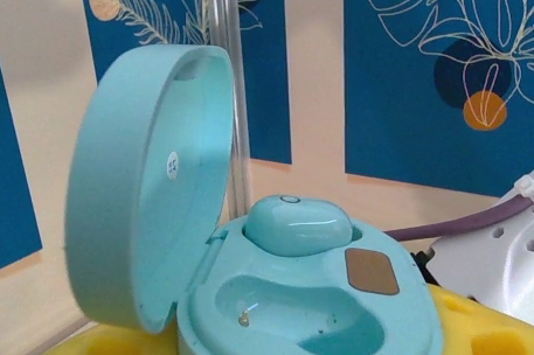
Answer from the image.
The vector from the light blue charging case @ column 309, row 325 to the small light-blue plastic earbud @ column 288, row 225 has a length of 0.8 inches.
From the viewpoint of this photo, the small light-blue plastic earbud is 3.5 inches away.
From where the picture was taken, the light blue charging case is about 2.9 inches away.
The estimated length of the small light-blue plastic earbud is 0.8 inches.
